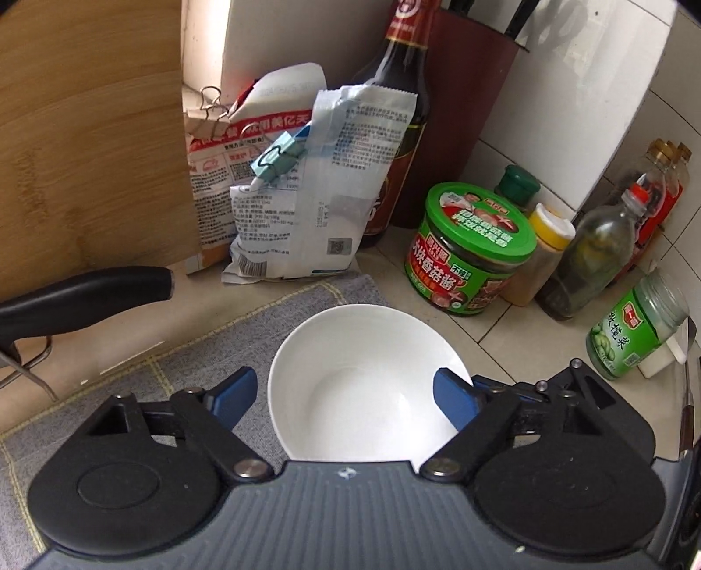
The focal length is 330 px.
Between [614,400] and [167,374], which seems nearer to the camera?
[614,400]

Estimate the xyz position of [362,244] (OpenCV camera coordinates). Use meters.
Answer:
(0.015, -0.047, 0.306)

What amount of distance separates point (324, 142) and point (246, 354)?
0.490 feet

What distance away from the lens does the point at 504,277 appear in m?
0.25

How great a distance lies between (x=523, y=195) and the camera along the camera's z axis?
0.908ft

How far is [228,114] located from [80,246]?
0.14 metres

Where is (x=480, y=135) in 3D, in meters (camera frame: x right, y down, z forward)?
(0.153, -0.182, 0.320)

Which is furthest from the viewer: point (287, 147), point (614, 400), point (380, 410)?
point (380, 410)

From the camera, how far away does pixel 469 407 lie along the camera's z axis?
0.11 metres

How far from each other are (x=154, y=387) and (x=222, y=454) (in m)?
0.15

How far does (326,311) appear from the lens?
18.3 centimetres

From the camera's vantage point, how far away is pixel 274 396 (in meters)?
0.15

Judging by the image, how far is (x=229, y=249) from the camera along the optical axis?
24.6cm

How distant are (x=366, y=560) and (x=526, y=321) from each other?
324 mm

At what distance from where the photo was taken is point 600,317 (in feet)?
1.14

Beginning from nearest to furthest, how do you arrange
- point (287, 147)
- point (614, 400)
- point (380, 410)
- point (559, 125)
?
point (614, 400)
point (287, 147)
point (380, 410)
point (559, 125)

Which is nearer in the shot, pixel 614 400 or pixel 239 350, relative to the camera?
pixel 614 400

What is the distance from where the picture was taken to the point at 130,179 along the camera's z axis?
0.464 ft

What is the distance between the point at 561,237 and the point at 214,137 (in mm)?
305

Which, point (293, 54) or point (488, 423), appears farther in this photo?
point (293, 54)

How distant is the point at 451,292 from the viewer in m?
0.26

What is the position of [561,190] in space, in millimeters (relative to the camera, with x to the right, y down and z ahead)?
(226, -110, 279)

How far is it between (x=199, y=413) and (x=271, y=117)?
0.22m
